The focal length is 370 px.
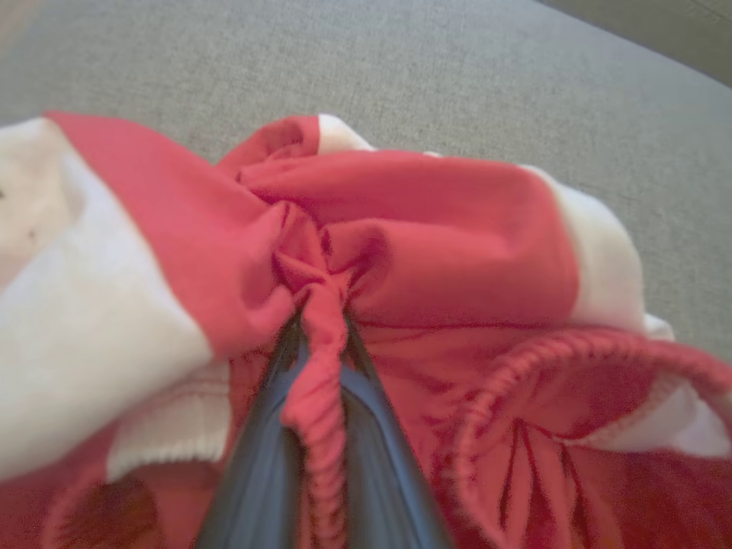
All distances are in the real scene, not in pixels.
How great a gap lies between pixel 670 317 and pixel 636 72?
11.4cm

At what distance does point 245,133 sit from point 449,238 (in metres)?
0.076

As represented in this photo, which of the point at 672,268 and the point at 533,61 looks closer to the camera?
the point at 672,268

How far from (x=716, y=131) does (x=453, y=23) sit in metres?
0.124

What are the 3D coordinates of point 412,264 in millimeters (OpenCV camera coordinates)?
(11, -2, 90)

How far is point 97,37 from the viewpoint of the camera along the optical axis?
12.4 centimetres

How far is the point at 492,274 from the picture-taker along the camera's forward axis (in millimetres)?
87

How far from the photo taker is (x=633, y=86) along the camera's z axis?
171 mm

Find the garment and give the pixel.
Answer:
(426,228)

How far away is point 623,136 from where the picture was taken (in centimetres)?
15.7

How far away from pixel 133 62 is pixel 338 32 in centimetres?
7.5

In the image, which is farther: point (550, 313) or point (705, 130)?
point (705, 130)

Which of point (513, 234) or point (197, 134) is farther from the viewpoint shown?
point (197, 134)

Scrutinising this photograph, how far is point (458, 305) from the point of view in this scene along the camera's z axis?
9.1 centimetres

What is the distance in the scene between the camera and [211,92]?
0.123m

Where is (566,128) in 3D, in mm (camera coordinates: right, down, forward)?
(76, -55, 151)

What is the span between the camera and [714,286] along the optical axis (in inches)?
5.57

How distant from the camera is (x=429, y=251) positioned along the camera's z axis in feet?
0.295
